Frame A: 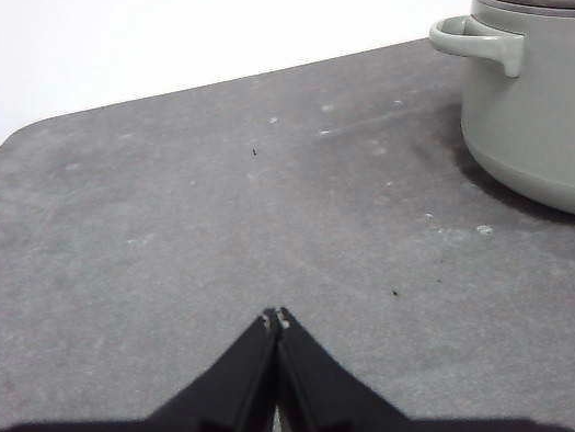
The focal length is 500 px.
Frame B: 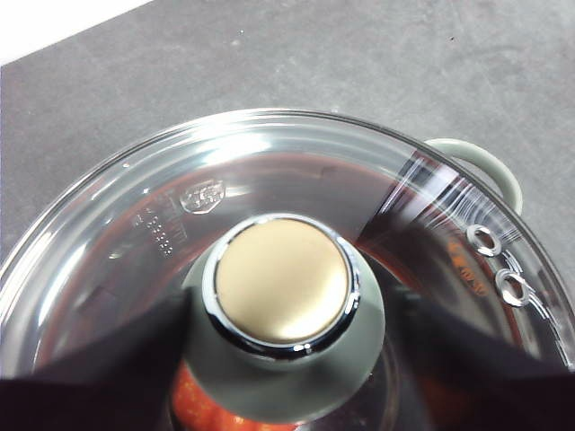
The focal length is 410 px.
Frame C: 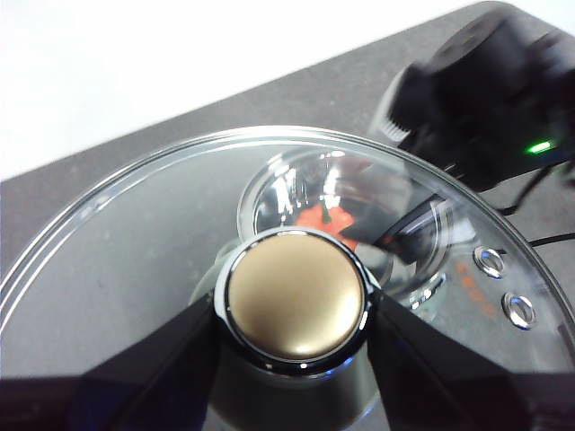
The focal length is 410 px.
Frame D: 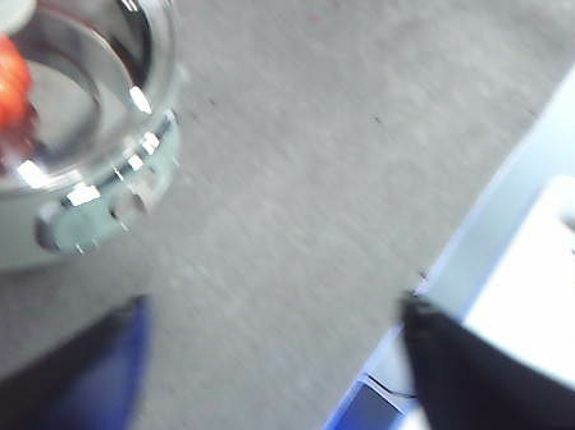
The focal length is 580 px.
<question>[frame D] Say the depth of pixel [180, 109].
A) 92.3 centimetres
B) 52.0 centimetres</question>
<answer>B</answer>
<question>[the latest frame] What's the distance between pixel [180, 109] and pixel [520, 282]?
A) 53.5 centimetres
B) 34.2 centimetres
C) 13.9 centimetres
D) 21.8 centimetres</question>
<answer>B</answer>
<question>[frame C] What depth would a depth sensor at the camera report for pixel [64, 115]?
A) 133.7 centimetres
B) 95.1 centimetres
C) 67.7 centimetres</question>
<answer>C</answer>
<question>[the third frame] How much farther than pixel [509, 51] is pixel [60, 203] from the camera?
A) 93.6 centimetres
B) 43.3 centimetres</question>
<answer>B</answer>
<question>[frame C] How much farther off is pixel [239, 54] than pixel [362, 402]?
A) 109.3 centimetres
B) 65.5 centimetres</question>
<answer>B</answer>
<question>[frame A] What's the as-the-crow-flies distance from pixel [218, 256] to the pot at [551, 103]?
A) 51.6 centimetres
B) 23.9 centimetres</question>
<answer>B</answer>
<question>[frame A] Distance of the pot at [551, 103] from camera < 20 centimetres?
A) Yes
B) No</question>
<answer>B</answer>
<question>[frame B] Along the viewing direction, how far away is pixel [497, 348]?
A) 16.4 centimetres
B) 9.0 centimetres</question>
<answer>B</answer>
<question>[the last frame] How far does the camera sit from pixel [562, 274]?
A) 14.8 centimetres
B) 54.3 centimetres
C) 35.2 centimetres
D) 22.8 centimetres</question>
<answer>B</answer>
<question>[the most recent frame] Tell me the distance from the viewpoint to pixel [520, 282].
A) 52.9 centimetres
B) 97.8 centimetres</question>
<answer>A</answer>
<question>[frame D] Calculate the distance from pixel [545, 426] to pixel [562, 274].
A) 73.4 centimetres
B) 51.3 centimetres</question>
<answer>B</answer>
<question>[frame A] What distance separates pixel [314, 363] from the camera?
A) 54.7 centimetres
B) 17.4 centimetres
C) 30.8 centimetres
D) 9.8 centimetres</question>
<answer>D</answer>
